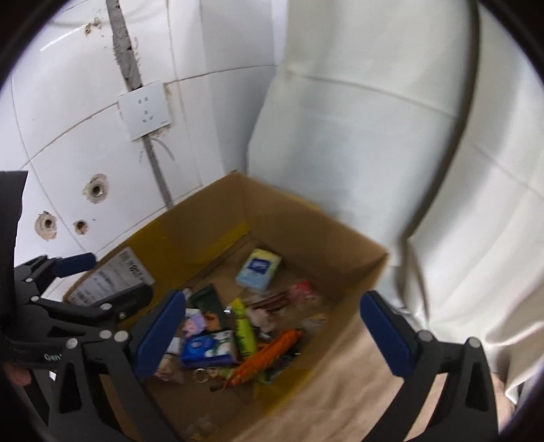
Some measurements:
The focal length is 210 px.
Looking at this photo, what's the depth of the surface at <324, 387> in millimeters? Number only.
210
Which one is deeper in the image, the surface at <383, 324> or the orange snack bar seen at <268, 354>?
orange snack bar seen at <268, 354>
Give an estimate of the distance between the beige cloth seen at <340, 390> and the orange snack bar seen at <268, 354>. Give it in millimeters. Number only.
113
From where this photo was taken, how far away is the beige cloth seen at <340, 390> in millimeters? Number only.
205
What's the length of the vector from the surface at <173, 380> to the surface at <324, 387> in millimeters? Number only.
201
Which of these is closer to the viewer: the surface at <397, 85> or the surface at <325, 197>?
surface at <397, 85>
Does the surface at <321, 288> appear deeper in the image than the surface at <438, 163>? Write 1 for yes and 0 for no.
1
